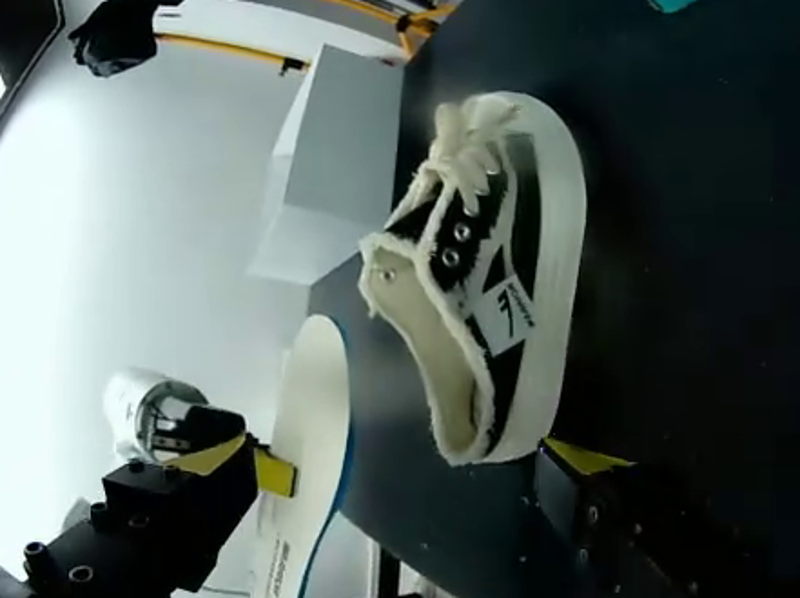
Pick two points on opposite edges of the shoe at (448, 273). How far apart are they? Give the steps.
Actual size ≈ 13.0 cm
Endpoints: (363, 261), (575, 291)
Apparent size = √((575 − 363)² + (291 − 261)²) = 214 px
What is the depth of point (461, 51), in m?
0.38
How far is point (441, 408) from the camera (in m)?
0.24
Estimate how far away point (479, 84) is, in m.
0.34
